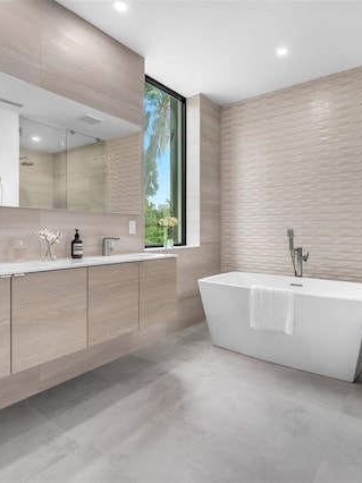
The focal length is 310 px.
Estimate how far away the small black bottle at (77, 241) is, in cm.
224.6
